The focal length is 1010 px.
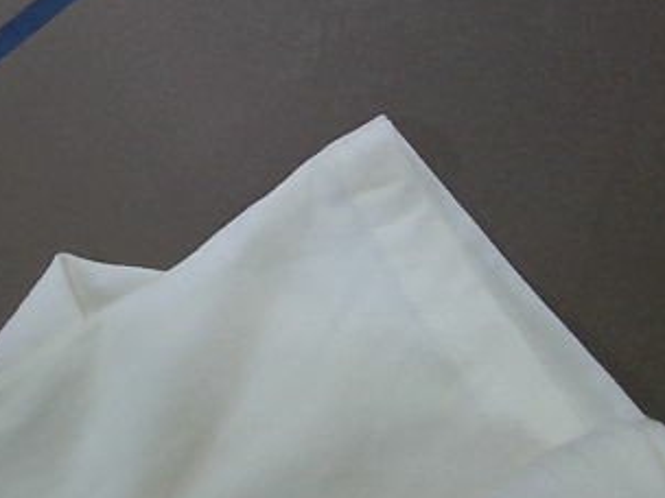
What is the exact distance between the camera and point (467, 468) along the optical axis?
0.259 metres

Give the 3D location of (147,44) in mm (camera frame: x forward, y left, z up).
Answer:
(308, 58, 64)

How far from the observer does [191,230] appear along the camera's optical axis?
0.948 feet

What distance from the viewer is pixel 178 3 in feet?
1.020

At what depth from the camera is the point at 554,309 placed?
26.9 centimetres

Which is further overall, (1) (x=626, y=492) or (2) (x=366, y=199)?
(2) (x=366, y=199)

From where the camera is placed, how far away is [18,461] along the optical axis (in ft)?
0.908

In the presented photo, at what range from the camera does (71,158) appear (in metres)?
0.302

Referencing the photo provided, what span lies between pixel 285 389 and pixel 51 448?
6.7 cm

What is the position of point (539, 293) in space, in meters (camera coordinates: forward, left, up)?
(0.271, -0.053, -0.011)

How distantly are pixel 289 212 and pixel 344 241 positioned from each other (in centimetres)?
1.8

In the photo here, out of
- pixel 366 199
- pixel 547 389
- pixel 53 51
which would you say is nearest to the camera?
pixel 547 389

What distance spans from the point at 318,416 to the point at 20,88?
141 mm

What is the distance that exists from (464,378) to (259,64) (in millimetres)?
110

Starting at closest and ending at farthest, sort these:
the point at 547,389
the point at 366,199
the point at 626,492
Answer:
1. the point at 626,492
2. the point at 547,389
3. the point at 366,199

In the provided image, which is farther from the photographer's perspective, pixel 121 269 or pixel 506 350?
pixel 121 269

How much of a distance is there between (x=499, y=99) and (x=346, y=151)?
45 mm

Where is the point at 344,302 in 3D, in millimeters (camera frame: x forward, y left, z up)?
(275, -3, -14)

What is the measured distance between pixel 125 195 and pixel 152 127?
0.073 ft

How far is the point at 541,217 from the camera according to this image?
10.87 inches

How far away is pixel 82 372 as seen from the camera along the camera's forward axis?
0.923 feet

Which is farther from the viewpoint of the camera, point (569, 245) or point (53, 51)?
point (53, 51)

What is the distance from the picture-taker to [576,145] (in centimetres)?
28.0
